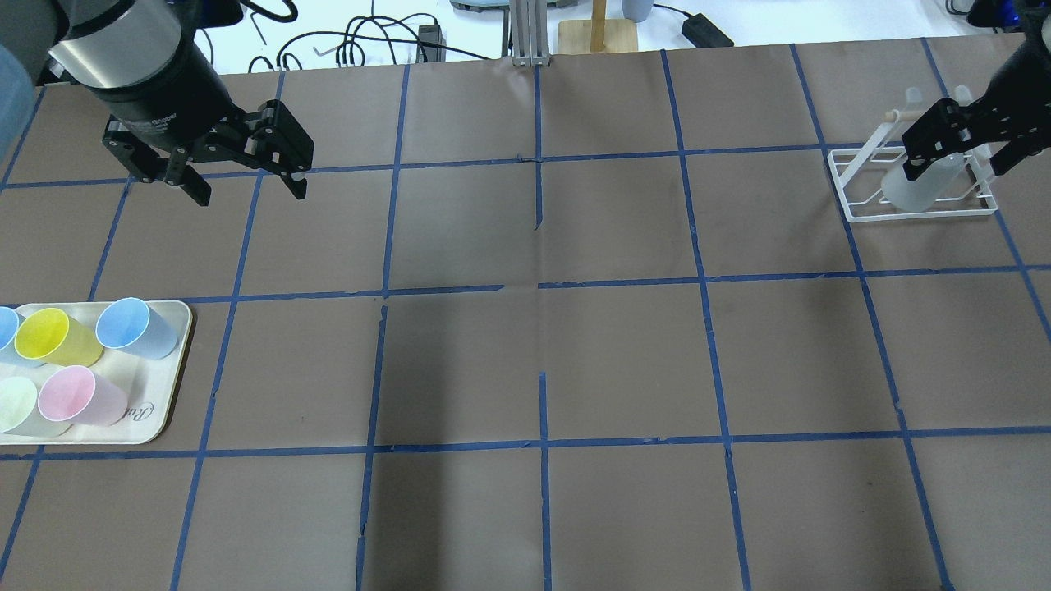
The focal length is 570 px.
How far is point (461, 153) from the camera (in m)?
0.99
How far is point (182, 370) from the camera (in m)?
0.86
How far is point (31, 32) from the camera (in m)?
0.27
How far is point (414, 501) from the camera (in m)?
0.77
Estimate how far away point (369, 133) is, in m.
1.03
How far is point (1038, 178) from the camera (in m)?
0.91
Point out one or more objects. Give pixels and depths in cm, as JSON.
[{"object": "yellow plastic cup", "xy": [47, 333], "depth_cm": 84.1}, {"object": "wooden mug tree stand", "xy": [598, 34], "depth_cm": 114.1}, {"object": "aluminium frame post", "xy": [529, 18], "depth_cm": 97.2}, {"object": "pink plastic cup", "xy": [75, 395], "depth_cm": 80.9}, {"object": "white serving tray", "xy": [149, 387], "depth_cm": 84.7}, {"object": "black power adapter", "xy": [699, 29], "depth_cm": 116.4}]
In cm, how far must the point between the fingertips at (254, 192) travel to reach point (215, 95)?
13.5
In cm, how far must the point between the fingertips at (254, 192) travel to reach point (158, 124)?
14.3
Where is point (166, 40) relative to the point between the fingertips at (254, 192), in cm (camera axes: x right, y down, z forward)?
2.7, -6.6, -17.3
